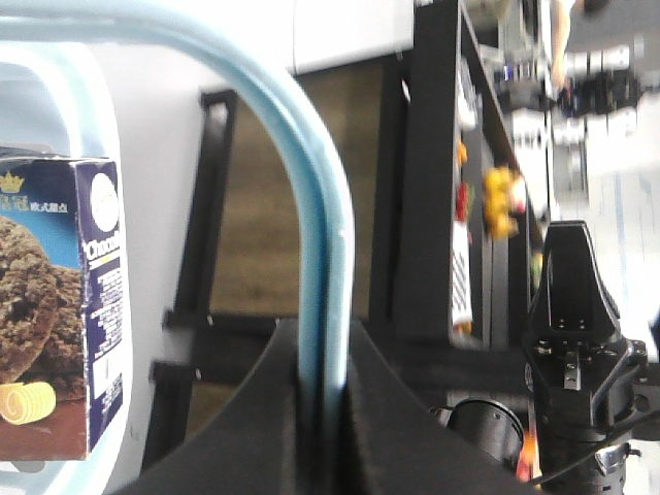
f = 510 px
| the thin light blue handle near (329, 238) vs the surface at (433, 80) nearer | the thin light blue handle near (329, 238) |
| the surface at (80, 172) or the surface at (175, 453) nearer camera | the surface at (175, 453) |
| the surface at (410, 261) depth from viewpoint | 1024mm |
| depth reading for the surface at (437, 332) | 940mm |
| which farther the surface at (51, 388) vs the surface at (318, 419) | the surface at (51, 388) |
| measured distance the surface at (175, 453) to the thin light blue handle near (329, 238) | 43mm |
